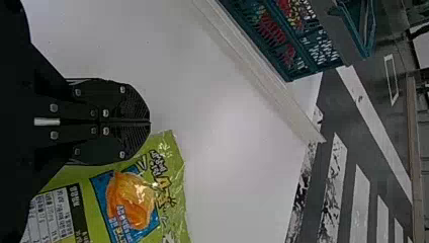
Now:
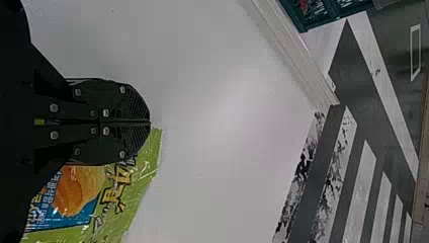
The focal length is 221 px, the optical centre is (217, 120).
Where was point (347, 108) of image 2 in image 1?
[336, 135]
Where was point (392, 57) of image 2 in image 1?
[371, 84]
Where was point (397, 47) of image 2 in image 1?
[374, 75]
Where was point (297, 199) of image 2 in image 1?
[297, 230]
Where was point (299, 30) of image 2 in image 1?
[286, 81]
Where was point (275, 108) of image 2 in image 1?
[270, 150]
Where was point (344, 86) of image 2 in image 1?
[331, 113]
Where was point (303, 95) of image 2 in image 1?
[293, 135]
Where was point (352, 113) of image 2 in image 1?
[341, 139]
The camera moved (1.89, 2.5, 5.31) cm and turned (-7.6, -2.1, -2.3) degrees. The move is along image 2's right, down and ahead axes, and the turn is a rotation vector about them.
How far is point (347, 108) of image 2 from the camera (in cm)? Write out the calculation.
Same point in image 1: (336, 135)
Lens distortion: small
Without the rotation = (336, 135) rotated by (7.6, 2.1, 2.3) degrees = (346, 111)
Shift in y = 111 − 108 = 3 px, too small to triangulate
Depth by eye ≈ 242.3 cm
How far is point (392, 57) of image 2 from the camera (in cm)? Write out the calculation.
Same point in image 1: (371, 84)
Lens distortion: small
Without the rotation = (371, 84) rotated by (7.6, 2.1, 2.3) degrees = (390, 58)
Shift in x = 390 − 392 = -2 px, too small to triangulate
Depth by eye ≈ 356.8 cm
